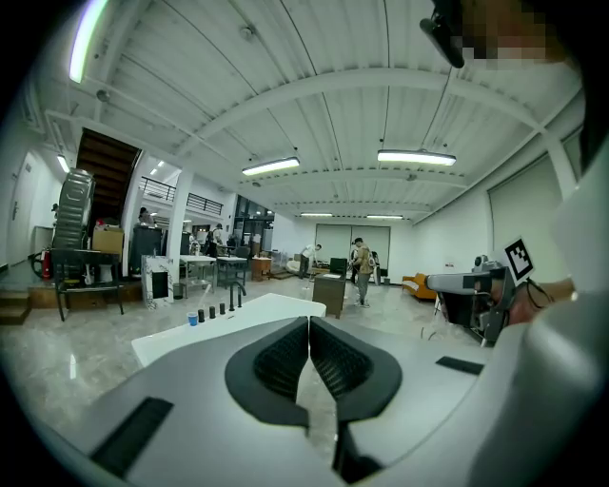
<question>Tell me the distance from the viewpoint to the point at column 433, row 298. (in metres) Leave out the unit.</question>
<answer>2.987</answer>
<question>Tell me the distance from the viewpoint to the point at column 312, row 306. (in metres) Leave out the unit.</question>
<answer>1.494</answer>
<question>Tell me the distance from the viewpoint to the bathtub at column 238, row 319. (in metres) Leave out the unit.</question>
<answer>1.001</answer>
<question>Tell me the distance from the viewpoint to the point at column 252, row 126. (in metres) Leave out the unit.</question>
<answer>1.736</answer>
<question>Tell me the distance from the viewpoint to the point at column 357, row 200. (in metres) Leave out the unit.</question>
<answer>4.312</answer>
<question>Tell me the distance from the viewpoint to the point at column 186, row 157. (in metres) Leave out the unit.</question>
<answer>2.180</answer>
